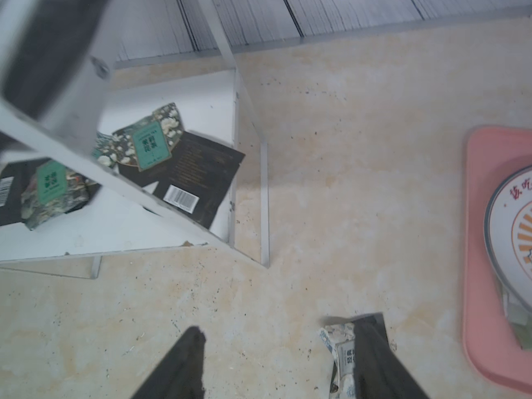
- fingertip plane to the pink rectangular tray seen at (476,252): 0.206 m
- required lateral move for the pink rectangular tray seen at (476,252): Right
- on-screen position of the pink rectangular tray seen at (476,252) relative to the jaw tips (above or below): Above
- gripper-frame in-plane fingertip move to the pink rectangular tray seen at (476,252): 0.242 m right; 0.148 m down
